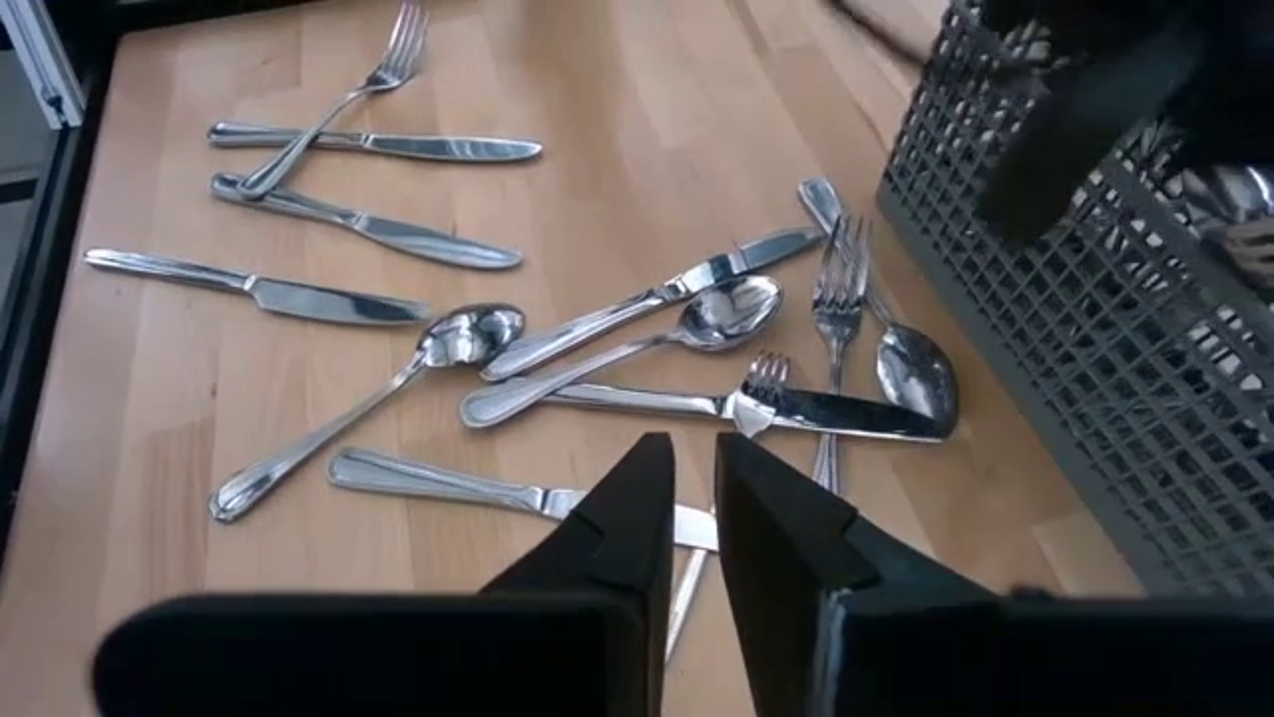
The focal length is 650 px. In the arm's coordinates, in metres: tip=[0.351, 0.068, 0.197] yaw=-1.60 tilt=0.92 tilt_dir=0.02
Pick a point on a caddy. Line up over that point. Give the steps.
Caddy: pixel (1056, 299)
Where the gripper would land: (694, 643)
Error right in the image ~ 0.167 m
Error up in the image ~ 0.132 m
Image right, in the arm's axes = (cos(yaw), sin(yaw)) = (cos(-1.60), sin(-1.60)) = (-0.029, -1.000)
Image up, in the arm's axes = (-sin(yaw), cos(yaw)) = (1.000, -0.029)
Move = error right * image right + error up * image up = 0.167 * (-0.029, -1.000) + 0.132 * (1.000, -0.029) = (0.127, -0.171) m
Goal = tip + move = (0.351, 0.068) + (0.127, -0.171) = (0.478, -0.103) m
Length of the move = sqrt(0.127**2 + (-0.171)**2) = 0.213 m
Already lined up (within 0.02 m)? 0.213 >= 0.02, so no
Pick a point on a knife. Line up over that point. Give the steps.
Knife: pixel (448, 480)
Where the gripper would land: (694, 643)
Error right in the image ~ -0.116 m
Error up in the image ~ 0.073 m
Image right, in the arm's axes = (cos(yaw), sin(yaw)) = (cos(-1.60), sin(-1.60)) = (-0.029, -1.000)
Image up, in the arm's axes = (-sin(yaw), cos(yaw)) = (1.000, -0.029)
Move = error right * image right + error up * image up = -0.116 * (-0.029, -1.000) + 0.073 * (1.000, -0.029) = (0.076, 0.114) m
Goal = tip + move = (0.351, 0.068) + (0.076, 0.114) = (0.427, 0.182) m
Length of the move = sqrt(0.076**2 + 0.114**2) = 0.137 m
Already lined up (within 0.02 m)? 0.137 >= 0.02, so no
